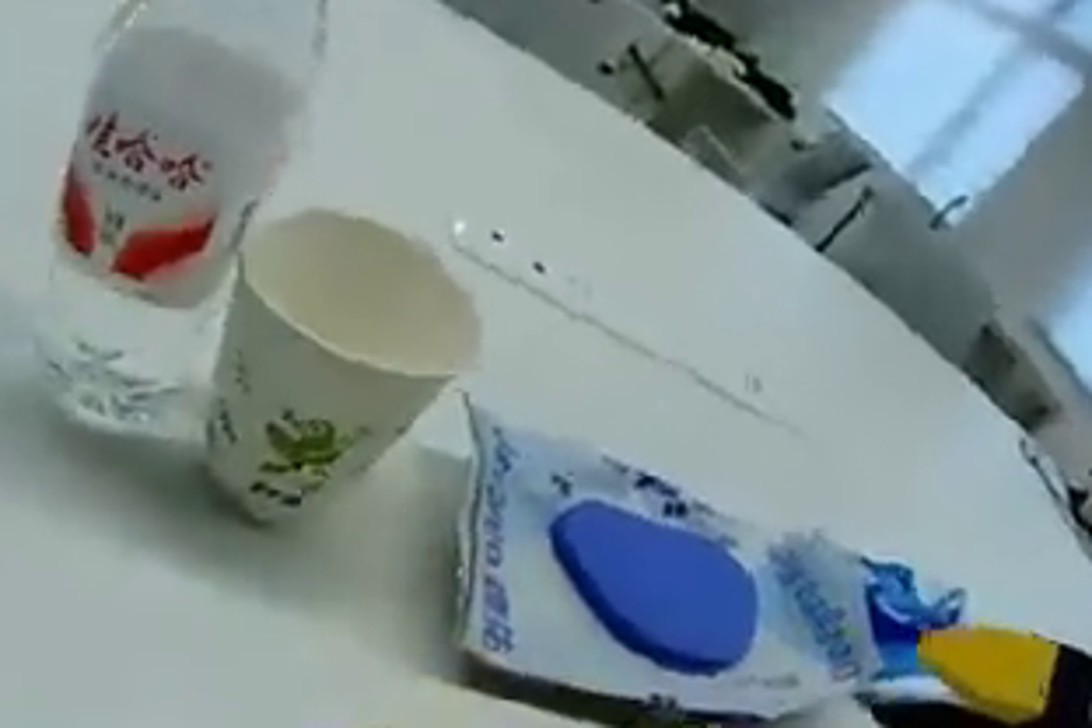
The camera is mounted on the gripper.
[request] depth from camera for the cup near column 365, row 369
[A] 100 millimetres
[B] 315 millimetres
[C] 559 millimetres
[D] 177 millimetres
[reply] [D] 177 millimetres
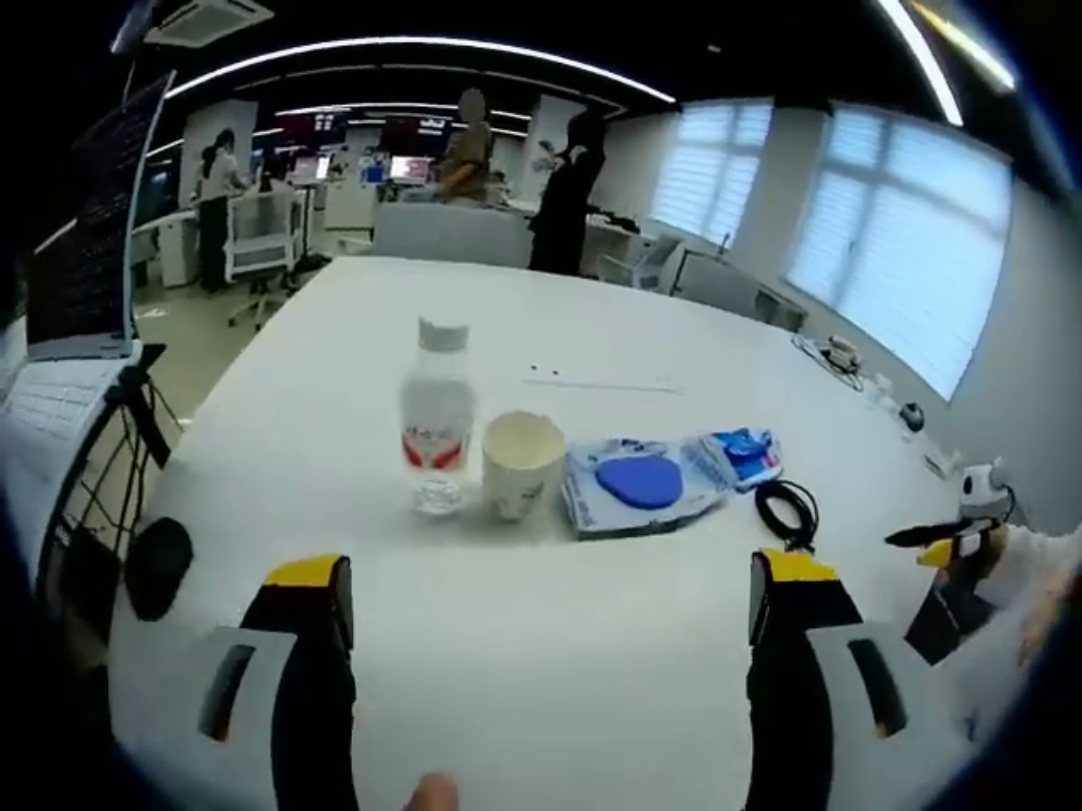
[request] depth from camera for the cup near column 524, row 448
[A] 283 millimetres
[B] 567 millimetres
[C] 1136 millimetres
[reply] [A] 283 millimetres
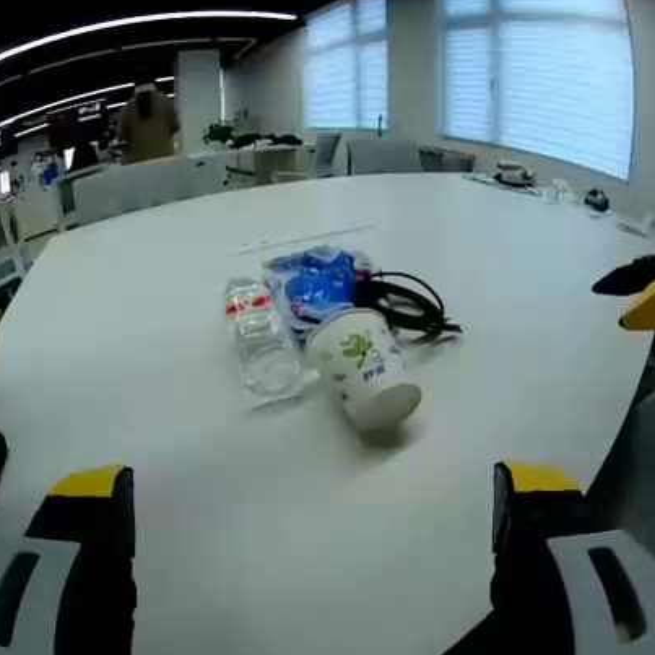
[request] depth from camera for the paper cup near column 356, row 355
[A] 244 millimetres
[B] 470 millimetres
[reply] [A] 244 millimetres
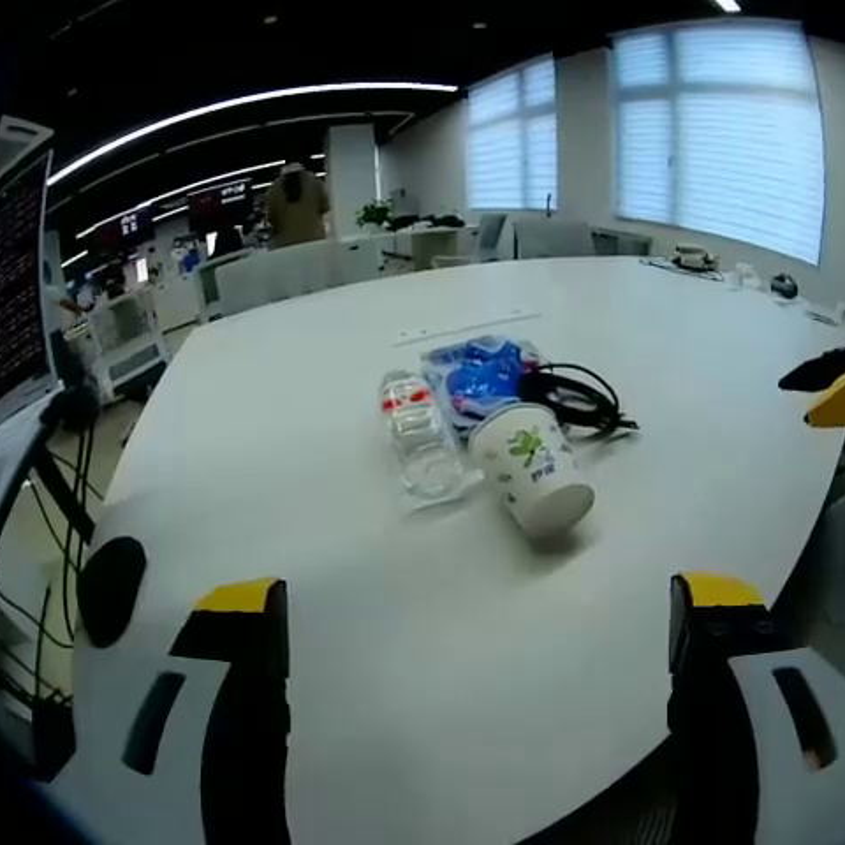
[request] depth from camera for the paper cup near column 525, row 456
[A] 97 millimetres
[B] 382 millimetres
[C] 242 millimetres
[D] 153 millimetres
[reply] [C] 242 millimetres
